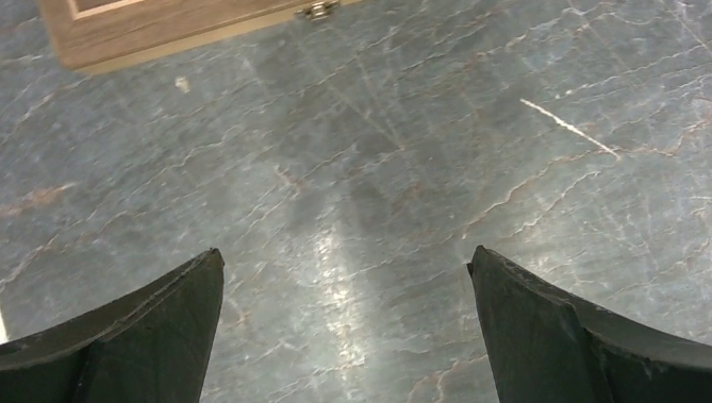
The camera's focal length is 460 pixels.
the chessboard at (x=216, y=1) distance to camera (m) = 0.245
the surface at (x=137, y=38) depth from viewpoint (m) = 0.248
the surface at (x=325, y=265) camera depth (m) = 0.286
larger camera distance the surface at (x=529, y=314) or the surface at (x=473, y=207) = surface at (x=473, y=207)
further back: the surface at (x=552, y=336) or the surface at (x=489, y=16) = surface at (x=489, y=16)
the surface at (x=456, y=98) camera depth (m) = 0.271
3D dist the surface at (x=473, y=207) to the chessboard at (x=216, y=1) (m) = 0.185
